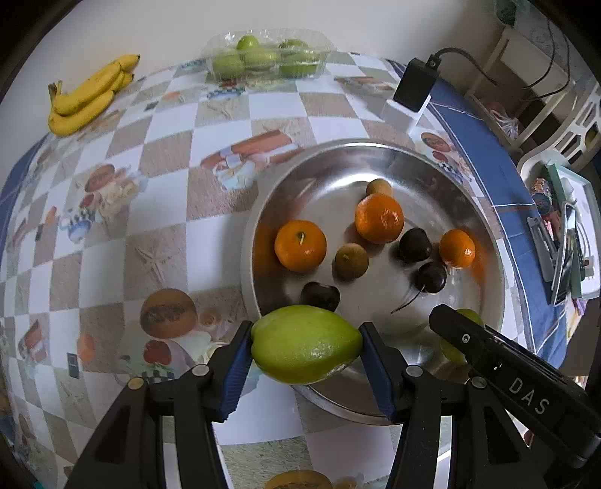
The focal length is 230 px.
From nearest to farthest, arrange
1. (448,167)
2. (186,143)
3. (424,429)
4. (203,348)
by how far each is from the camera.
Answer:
(424,429)
(203,348)
(186,143)
(448,167)

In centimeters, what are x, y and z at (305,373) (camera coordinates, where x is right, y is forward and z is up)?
(0.0, 9.1, -4.6)

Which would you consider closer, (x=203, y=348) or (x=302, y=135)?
(x=203, y=348)

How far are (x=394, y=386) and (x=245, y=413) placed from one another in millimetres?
118

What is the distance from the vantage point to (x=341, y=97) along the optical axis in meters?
0.249

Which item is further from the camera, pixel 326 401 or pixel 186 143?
pixel 186 143

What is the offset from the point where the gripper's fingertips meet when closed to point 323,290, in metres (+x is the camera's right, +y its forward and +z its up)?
(0.013, 0.021, 0.018)

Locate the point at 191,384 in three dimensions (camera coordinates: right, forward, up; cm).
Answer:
(-4.0, 6.6, -4.2)

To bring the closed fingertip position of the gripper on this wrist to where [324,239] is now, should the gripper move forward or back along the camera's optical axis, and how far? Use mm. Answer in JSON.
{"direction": "forward", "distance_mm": 27}

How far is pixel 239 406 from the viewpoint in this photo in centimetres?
13.8

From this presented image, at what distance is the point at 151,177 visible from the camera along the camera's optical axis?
0.601 ft

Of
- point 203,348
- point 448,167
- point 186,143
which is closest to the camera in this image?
point 203,348

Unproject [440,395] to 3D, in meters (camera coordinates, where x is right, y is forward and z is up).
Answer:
(0.046, 0.058, -0.044)

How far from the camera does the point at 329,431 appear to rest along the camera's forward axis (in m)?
0.138

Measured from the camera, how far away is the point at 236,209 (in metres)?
0.182

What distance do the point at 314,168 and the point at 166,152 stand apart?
0.162 m

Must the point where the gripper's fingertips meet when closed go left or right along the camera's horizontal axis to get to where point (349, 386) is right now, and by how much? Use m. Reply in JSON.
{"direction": "right", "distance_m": 0.031}

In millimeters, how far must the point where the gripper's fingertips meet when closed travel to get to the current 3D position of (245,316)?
51

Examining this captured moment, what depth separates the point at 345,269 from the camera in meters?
0.161

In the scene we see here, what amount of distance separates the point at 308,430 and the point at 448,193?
244mm

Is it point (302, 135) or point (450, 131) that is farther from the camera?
point (450, 131)

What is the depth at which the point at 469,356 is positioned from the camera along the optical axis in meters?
0.093

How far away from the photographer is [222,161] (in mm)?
195

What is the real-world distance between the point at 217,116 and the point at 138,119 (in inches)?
5.05

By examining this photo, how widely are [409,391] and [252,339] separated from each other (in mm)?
70

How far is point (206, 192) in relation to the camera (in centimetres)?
18.4
